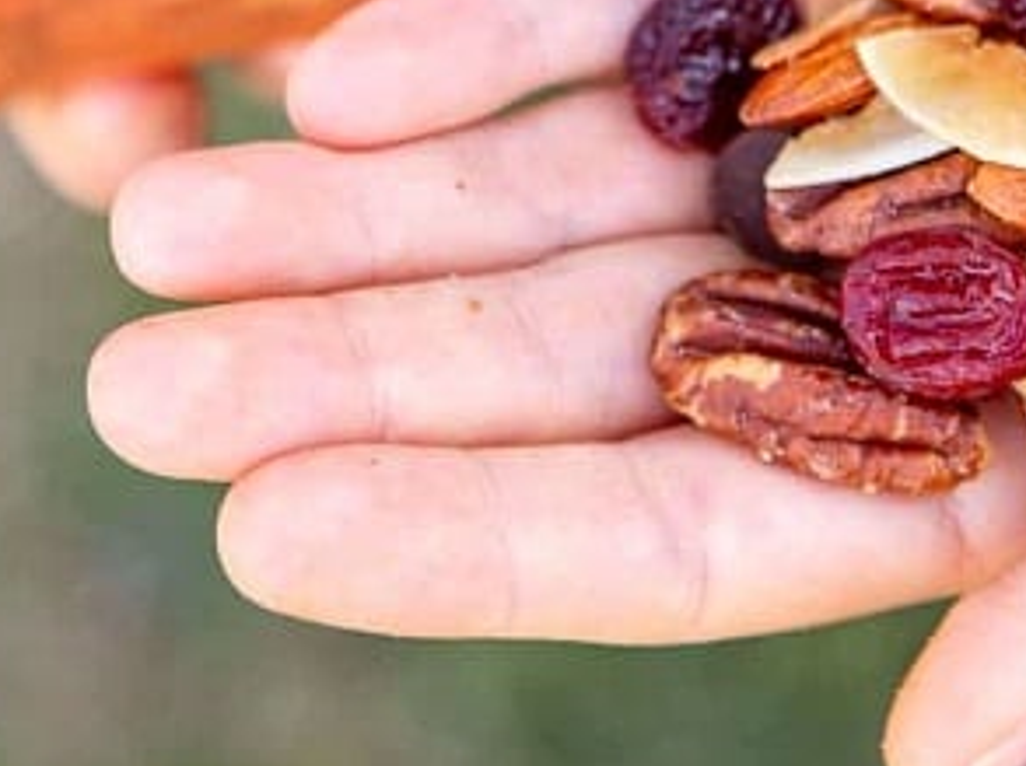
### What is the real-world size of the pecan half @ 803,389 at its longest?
1.5 in.

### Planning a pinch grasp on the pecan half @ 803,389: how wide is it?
0.7 in.

